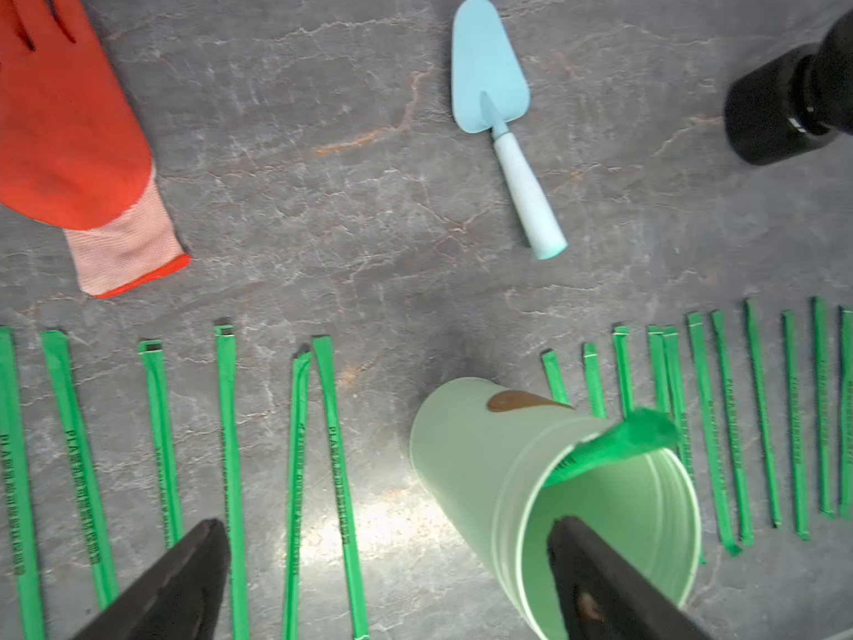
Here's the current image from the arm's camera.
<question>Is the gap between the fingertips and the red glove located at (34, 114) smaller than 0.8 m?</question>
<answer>yes</answer>
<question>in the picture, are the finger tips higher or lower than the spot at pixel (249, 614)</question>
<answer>higher</answer>
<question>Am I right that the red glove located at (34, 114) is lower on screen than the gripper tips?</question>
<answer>no</answer>
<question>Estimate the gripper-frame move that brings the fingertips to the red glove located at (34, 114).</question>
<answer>0.227 m to the left, then 0.094 m up, then 0.215 m forward</answer>
